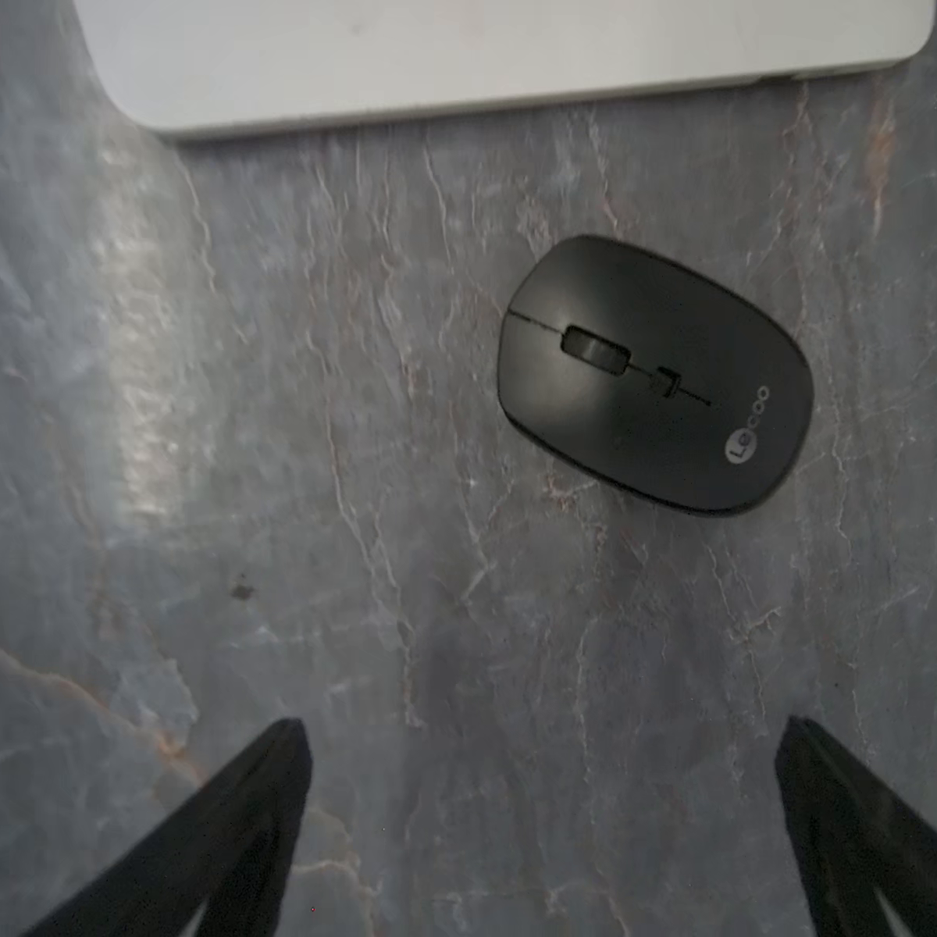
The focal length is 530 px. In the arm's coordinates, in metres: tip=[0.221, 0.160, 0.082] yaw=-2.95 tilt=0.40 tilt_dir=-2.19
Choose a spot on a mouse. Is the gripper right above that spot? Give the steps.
Mouse: at (656, 382)
Spot straight below the gripper: (474, 586)
Error right in the picture ≈ 0.053 m
Error up in the picture ≈ 0.059 m
Picture right, in the arm's axes = (cos(yaw), sin(yaw)) = (cos(-2.95), sin(-2.95)) = (-0.982, -0.190)
Picture up, in the arm's axes = (-sin(yaw), cos(yaw)) = (0.190, -0.982)
Move = error right × picture right + error up × picture up = 0.053 × (-0.982, -0.190) + 0.059 × (0.190, -0.982) = (-0.041, -0.068) m
Target = tip + move = (0.221, 0.160) + (-0.041, -0.068) = (0.180, 0.092) m
Distance to move = √((-0.041)² + (-0.068)²) = 0.079 m
Lined up (within 0.02 m)? 0.079 ≥ 0.02, so no
